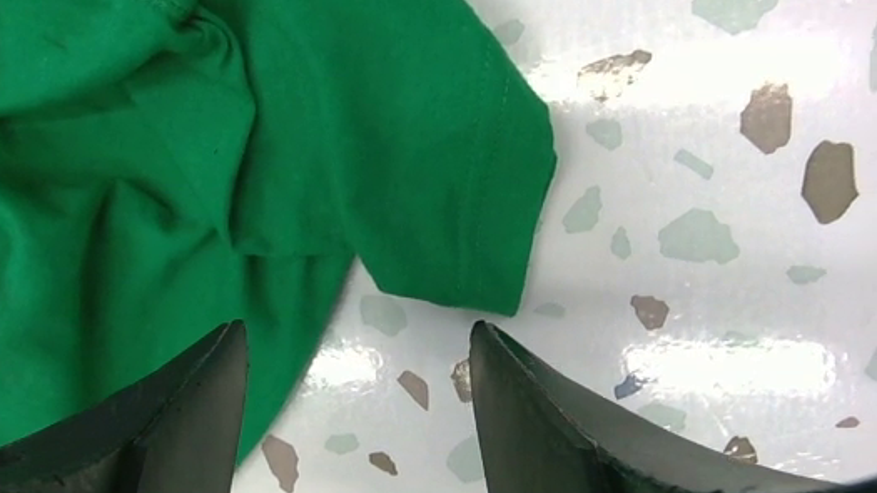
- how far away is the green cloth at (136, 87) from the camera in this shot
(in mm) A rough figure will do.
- Roughly 194 mm.
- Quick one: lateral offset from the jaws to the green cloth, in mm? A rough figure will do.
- Left by 66 mm.
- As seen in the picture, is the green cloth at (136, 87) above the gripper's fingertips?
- Yes.
